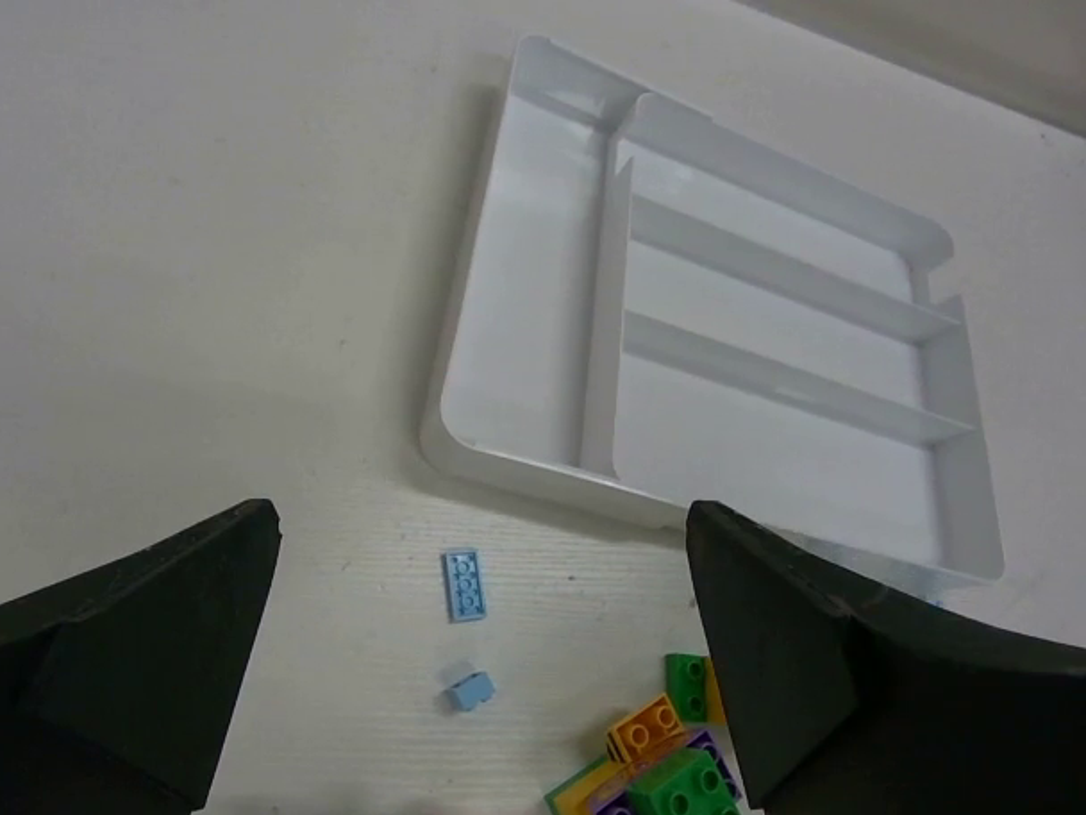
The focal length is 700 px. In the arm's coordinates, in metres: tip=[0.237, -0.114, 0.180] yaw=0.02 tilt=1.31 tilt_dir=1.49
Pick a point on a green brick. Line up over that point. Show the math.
Green brick: pixel (683, 803)
Where the gripper would land: (365, 627)
Offset right in the image ≈ 0.114 m
Offset up in the image ≈ -0.067 m
Image right, in the arm's axes = (cos(yaw), sin(yaw)) = (cos(0.02), sin(0.02)) = (1.000, 0.020)
Image up, in the arm's axes = (-sin(yaw), cos(yaw)) = (-0.020, 1.000)
Move = offset right · image right + offset up · image up = 0.114 · (1.000, 0.020) + (-0.067) · (-0.020, 1.000) = (0.115, -0.065) m
Goal = tip + move = (0.237, -0.114) + (0.115, -0.065) = (0.352, -0.179) m
Distance to move = √(0.115² + (-0.065)²) = 0.132 m
Lined up before moving (within 0.02 m)? 0.132 ≥ 0.02, so no
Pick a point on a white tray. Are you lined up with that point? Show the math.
White tray: pixel (618, 335)
Where the gripper would land: (365, 627)
Offset right in the image ≈ 0.111 m
Offset up in the image ≈ 0.145 m
Image right, in the arm's axes = (cos(yaw), sin(yaw)) = (cos(0.02), sin(0.02)) = (1.000, 0.020)
Image up, in the arm's axes = (-sin(yaw), cos(yaw)) = (-0.020, 1.000)
Move = offset right · image right + offset up · image up = 0.111 · (1.000, 0.020) + 0.145 · (-0.020, 1.000) = (0.108, 0.147) m
Goal = tip + move = (0.237, -0.114) + (0.108, 0.147) = (0.345, 0.033) m
Distance to move = √(0.108² + 0.147²) = 0.182 m
Lined up (within 0.02 m)? 0.182 ≥ 0.02, so no
